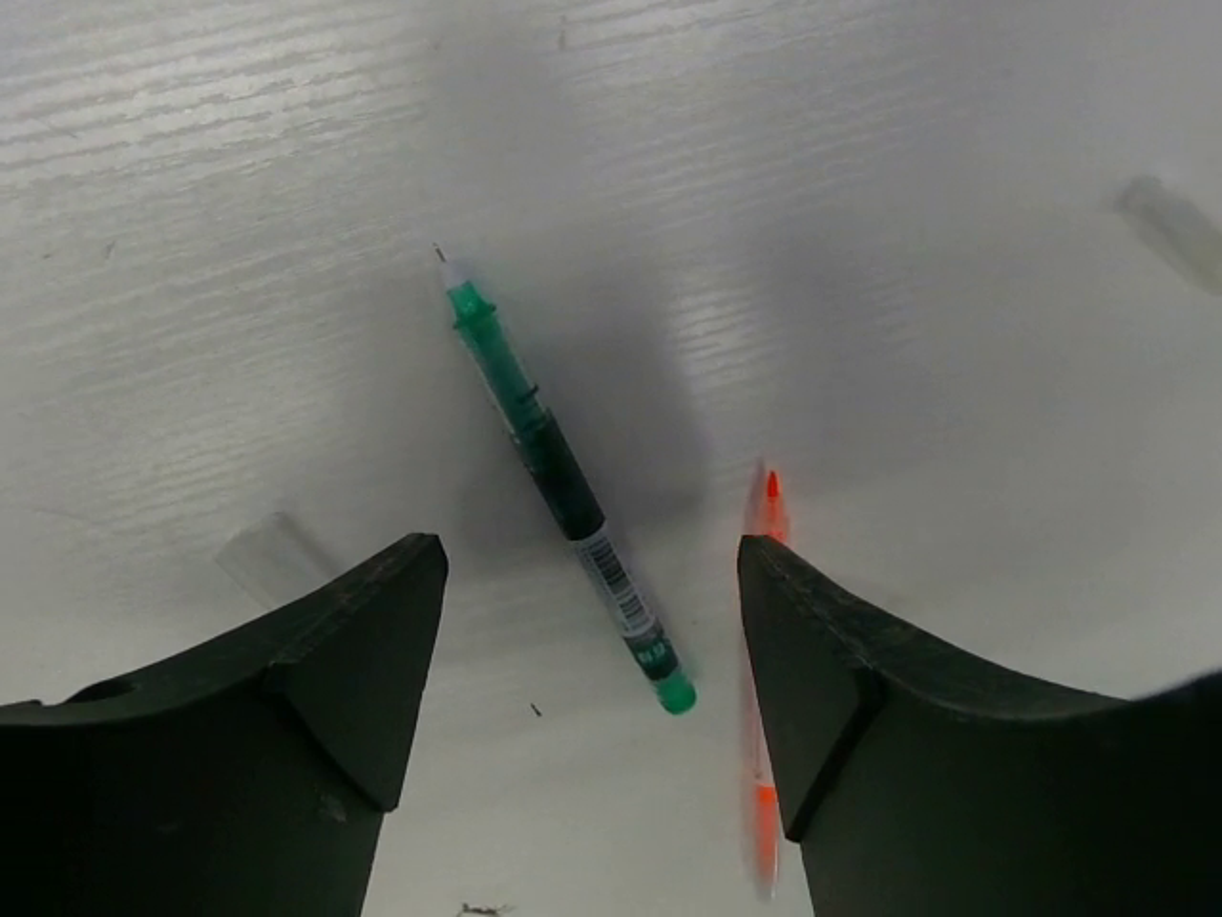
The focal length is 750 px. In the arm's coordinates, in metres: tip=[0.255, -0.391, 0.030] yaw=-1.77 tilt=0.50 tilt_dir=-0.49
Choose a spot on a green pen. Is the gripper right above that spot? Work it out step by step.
Green pen: at (560, 480)
Where the gripper would land: (580, 521)
Offset right in the picture: about -0.004 m
Offset up in the picture: about 0.010 m
Picture right, in the arm's axes = (cos(yaw), sin(yaw)) = (cos(-1.77), sin(-1.77)) = (-0.198, -0.980)
Picture up, in the arm's axes = (-sin(yaw), cos(yaw)) = (0.980, -0.198)
Move = offset right * picture right + offset up * picture up = -0.004 * (-0.198, -0.980) + 0.010 * (0.980, -0.198) = (0.011, 0.002) m
Target = tip + move = (0.255, -0.391) + (0.011, 0.002) = (0.266, -0.389) m
Distance to move = sqrt(0.011^2 + 0.002^2) = 0.011 m
Lined up (within 0.02 m)? 0.011 < 0.02, so yes
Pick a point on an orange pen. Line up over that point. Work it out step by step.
Orange pen: at (764, 511)
Where the gripper would land: (580, 521)
Offset right in the picture: about 0.043 m
Offset up in the picture: about -0.004 m
Picture right, in the arm's axes = (cos(yaw), sin(yaw)) = (cos(-1.77), sin(-1.77)) = (-0.198, -0.980)
Picture up, in the arm's axes = (-sin(yaw), cos(yaw)) = (0.980, -0.198)
Move = offset right * picture right + offset up * picture up = 0.043 * (-0.198, -0.980) + (-0.004) * (0.980, -0.198) = (-0.012, -0.041) m
Target = tip + move = (0.255, -0.391) + (-0.012, -0.041) = (0.243, -0.432) m
Distance to move = sqrt((-0.012)^2 + (-0.041)^2) = 0.043 m
Lined up to begin with (within 0.02 m)? 0.043 >= 0.02, so no
